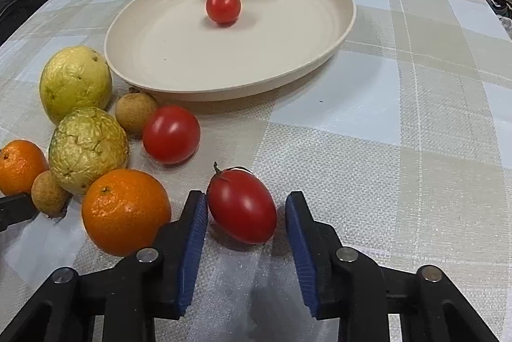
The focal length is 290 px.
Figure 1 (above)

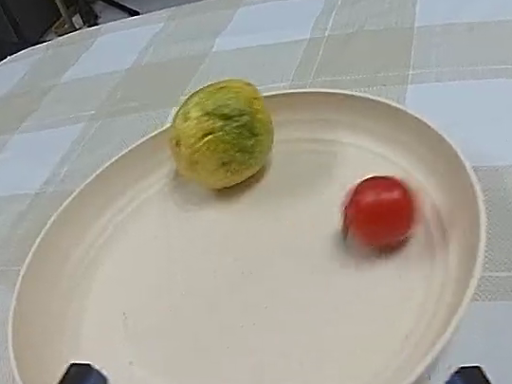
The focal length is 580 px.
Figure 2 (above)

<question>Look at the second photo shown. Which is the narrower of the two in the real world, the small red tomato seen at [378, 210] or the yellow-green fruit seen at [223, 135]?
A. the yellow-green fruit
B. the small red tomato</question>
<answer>B.</answer>
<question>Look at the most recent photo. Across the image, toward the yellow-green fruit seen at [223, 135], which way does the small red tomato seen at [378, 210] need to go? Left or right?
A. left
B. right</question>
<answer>A.</answer>
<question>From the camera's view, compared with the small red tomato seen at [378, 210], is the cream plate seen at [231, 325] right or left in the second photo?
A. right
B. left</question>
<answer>B.</answer>
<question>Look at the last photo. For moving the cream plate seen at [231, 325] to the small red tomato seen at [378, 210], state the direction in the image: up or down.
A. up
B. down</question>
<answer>A.</answer>
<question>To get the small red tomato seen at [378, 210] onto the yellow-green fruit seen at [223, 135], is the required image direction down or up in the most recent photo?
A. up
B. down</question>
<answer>A.</answer>
